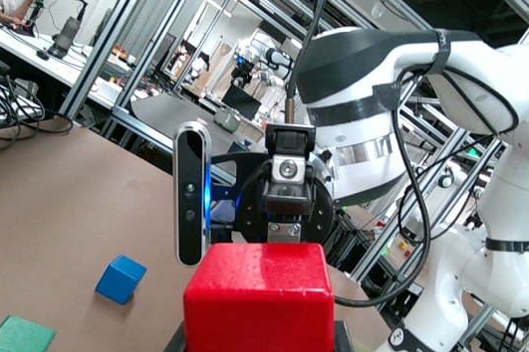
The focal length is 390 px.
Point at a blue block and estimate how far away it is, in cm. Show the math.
Location: (123, 274)
Opposite edges: (109, 297), (132, 259)
Apparent size = √((132 − 109)² + (297 − 259)²) = 44 px
Actual size ≈ 6.9 cm
Distance from the camera = focal length × actual size / apparent size = 390 × 6.9 / 44 = 61.2 cm
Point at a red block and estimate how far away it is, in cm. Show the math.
Location: (258, 299)
Opposite edges: (185, 331), (333, 331)
Apparent size = 333 − 185 = 148 px
Actual size ≈ 4.9 cm
Distance from the camera = focal length × actual size / apparent size = 390 × 4.9 / 148 = 12.9 cm
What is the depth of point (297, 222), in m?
0.257
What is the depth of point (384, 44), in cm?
40.4
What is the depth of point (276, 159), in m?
0.246
